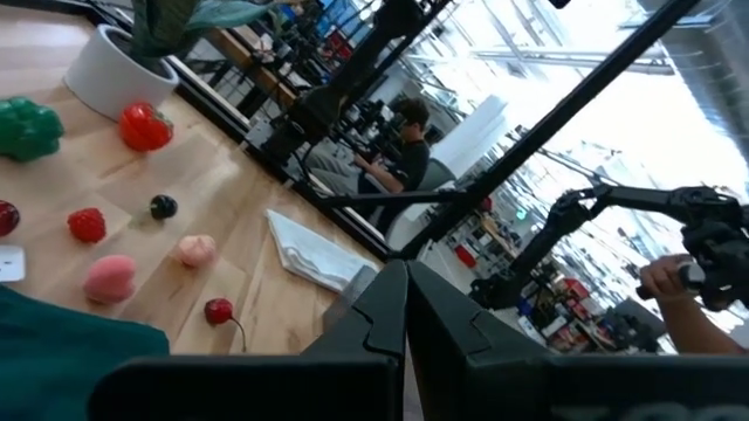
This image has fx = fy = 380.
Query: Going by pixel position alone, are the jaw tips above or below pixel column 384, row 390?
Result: In the image, the jaw tips are above pixel column 384, row 390.
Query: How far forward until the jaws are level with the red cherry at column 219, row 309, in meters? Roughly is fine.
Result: I'd say 0.19m.
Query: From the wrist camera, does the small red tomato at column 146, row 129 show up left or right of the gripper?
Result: Hmm, left.
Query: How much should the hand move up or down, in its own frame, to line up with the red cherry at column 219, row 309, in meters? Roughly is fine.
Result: The gripper should go 0.14m down.
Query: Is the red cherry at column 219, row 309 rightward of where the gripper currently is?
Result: No.
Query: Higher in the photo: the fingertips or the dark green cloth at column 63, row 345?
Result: The fingertips are higher in the photo.
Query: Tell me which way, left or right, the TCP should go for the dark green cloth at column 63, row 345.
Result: Left!
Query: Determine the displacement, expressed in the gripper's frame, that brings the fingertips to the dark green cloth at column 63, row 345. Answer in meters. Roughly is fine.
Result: Move 0.19m left, 0.09m down and 0.08m forward.
